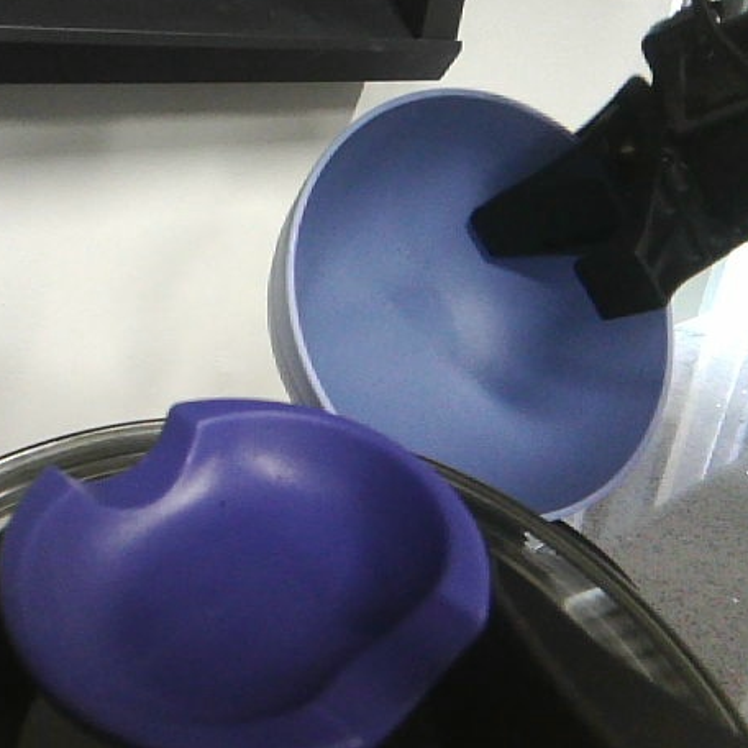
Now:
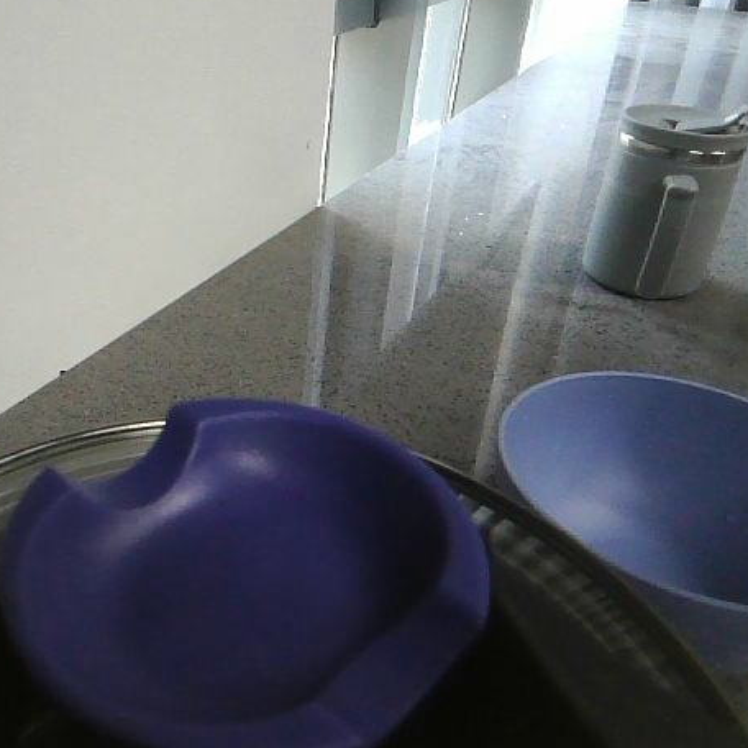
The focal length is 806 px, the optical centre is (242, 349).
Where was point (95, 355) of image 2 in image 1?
hidden
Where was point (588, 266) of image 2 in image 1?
out of view
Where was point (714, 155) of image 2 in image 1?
out of view
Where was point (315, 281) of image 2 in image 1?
hidden
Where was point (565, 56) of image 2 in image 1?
out of view
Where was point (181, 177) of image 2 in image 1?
hidden
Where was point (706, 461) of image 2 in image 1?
out of view
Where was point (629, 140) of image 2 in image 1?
out of view
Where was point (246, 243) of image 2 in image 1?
hidden
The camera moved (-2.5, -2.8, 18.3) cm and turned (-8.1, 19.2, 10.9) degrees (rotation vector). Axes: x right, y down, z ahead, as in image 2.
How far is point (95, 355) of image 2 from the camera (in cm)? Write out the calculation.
In image 1: hidden, so can't triangulate
Estimated depth ~ 52.1 cm
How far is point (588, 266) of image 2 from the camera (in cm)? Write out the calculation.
In image 1: out of view, so can't triangulate
Estimated depth ~ 64.4 cm
